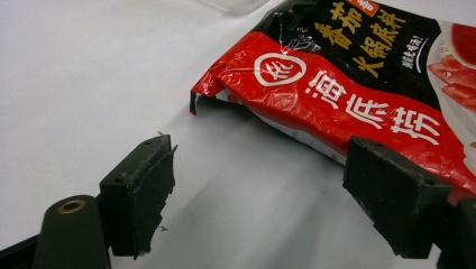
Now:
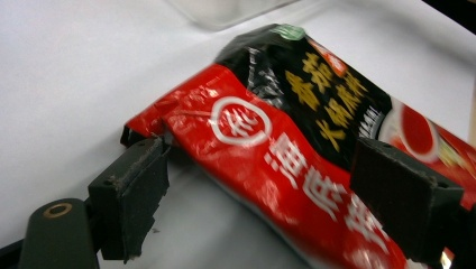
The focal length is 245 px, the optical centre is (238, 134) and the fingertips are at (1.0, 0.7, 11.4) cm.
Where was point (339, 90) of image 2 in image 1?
[374, 28]
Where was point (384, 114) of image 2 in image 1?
[432, 40]
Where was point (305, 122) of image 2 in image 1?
[340, 60]
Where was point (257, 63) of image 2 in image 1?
[286, 22]
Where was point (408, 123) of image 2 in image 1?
[461, 40]
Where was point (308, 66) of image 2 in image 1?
[336, 14]
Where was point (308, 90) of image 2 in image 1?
[339, 34]
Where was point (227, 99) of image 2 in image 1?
[265, 55]
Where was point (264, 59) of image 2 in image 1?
[292, 18]
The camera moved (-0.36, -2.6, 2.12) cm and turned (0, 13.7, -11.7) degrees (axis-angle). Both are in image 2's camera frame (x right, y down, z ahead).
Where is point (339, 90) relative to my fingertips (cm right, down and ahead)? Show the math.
In image 1: (374, 28)
Lens distortion: small
With the camera's turn undone = (374, 28) rotated by (0, -13.7, 11.7) degrees = (322, 60)
Disparity in y = 60 - 90 = -30 px
Pixels from centre = 60 - 134 = -74 px
Depth = (focal length * move down - pixels from centre * move ahead) / disparity = (245 * (-2.6) - (-74) * 2.12) / (-30) = (-637 - (-156.88)) / (-30) = -480.12 / (-30) = 16.0 cm
Right of the camera = (x - centre x) * depth / focal length = (339 - 238) * 16.0 / 245 = 6.6 cm
Down from the camera = (y - centre y) * depth / focal length = (90 - 134) * 16.0 / 245 = -2.9 cm
Offset = (right, down, depth) - fingertips = (6.6, -2.9, 16.0) - (1.0, 0.7, 11.4) = (5.6, -3.6, 4.6) cm
Would the fingertips close on that exact spot? no
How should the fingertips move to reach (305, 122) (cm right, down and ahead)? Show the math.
In image 1: (340, 60)
Lens distortion: small
With the camera's turn undone = (340, 60) rotated by (0, -13.7, 11.7) degrees = (288, 80)
Disparity in y = 80 - 122 = -42 px
Pixels from centre = 80 - 134 = -54 px
Depth = (focal length * move down - pixels from centre * move ahead) / disparity = (245 * (-2.6) - (-54) * 2.12) / (-42) = (-637 - (-114.48)) / (-42) = -522.52 / (-42) = 12.4 cm
Right of the camera = (x - centre x) * depth / focal length = (305 - 238) * 12.4 / 245 = 3.4 cm
Down from the camera = (y - centre y) * depth / focal length = (122 - 134) * 12.4 / 245 = -0.6 cm
Offset = (right, down, depth) - fingertips = (3.4, -0.6, 12.4) - (1.0, 0.7, 11.4) = (2.4, -1.3, 1.0) cm
Would the fingertips close on that exact spot? no
